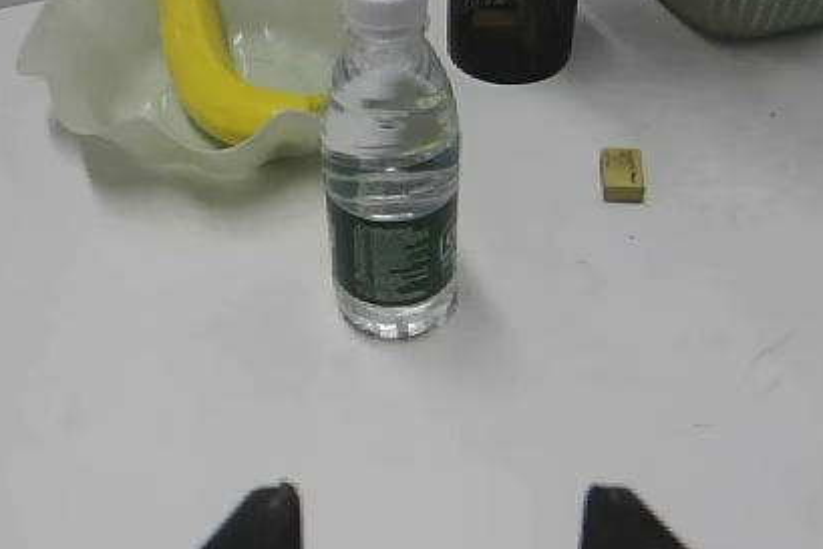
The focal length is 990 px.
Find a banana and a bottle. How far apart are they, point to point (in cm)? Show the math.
Banana: at (228, 107), depth ≈ 53.0 cm
Bottle: at (389, 137), depth ≈ 37.0 cm
Gap in the image plane ≈ 9.9 cm
Depth gap = 53.0 − 37.0 = 16.0 cm
Distance = √(gap in the image plane² + depth gap²) = √(9.9² + 16.0²) = 18.8 cm
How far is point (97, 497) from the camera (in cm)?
40.1
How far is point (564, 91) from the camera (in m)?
0.59
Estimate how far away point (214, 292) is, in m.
0.48
